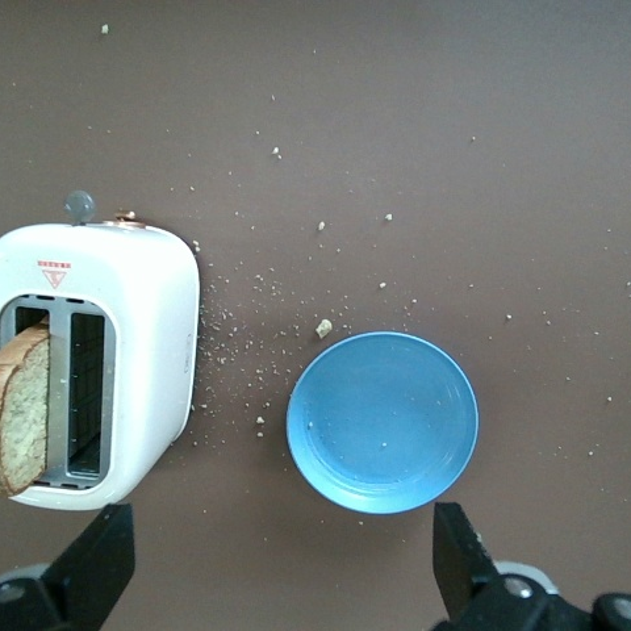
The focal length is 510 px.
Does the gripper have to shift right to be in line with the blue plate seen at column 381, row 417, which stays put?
yes

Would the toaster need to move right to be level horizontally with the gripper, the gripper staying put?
yes

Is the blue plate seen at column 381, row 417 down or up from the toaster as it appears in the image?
down

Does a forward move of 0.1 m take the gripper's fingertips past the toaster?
no

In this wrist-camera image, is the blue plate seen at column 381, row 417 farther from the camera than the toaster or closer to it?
farther

